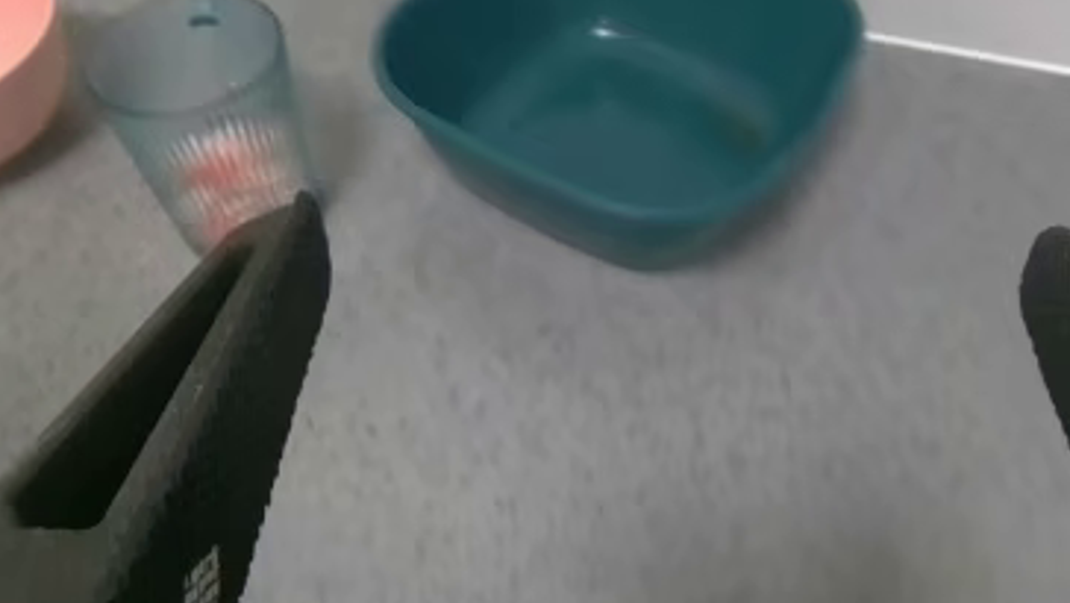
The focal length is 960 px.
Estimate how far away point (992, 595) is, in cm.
38.4
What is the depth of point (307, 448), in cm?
41.6
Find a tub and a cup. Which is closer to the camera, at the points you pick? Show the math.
Tub: pixel (618, 72), depth ≈ 55.8 cm
Cup: pixel (198, 113), depth ≈ 39.1 cm
Depths: 39.1 < 55.8
Answer: cup
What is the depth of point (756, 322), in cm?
46.2
